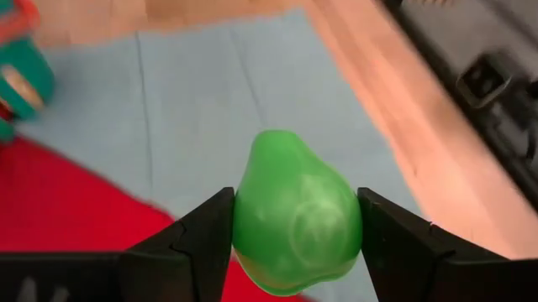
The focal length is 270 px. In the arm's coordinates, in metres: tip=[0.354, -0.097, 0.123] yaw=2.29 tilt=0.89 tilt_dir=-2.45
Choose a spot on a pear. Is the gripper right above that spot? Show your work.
Pear: pixel (298, 222)
Going straight down, the gripper lands at: (296, 201)
Error right in the picture ≈ -0.003 m
Error up in the picture ≈ -0.015 m
Picture right, in the arm's axes = (cos(yaw), sin(yaw)) = (cos(2.29), sin(2.29)) = (-0.659, 0.752)
Picture up, in the arm's axes = (-sin(yaw), cos(yaw)) = (-0.752, -0.659)
Move = error right × picture right + error up × picture up = -0.003 × (-0.659, 0.752) + (-0.015) × (-0.752, -0.659) = (0.013, 0.008) m
Goal = tip + move = (0.354, -0.097) + (0.013, 0.008) = (0.367, -0.089) m
Distance to move = √(0.013² + 0.008²) = 0.015 m
Lined up (within 0.02 m)? 0.015 < 0.02, so yes
